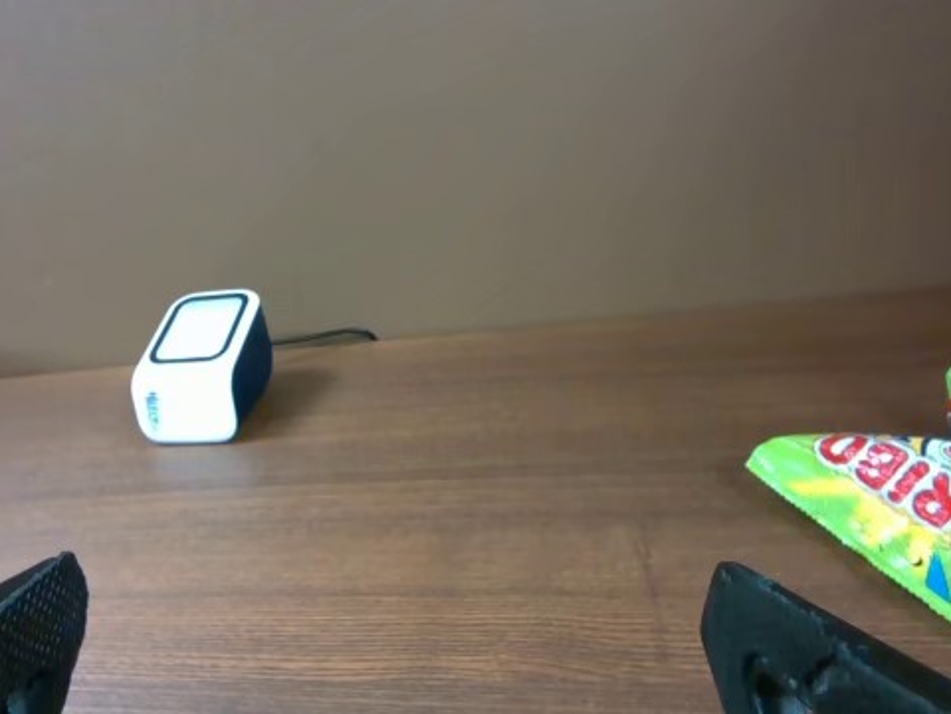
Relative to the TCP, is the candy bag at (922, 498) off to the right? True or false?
True
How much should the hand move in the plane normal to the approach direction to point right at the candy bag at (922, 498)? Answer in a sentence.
You'd move 24.5 centimeters to the right and 11.3 centimeters down.
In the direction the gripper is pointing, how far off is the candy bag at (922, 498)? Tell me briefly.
About 17.2 centimeters, forward only.
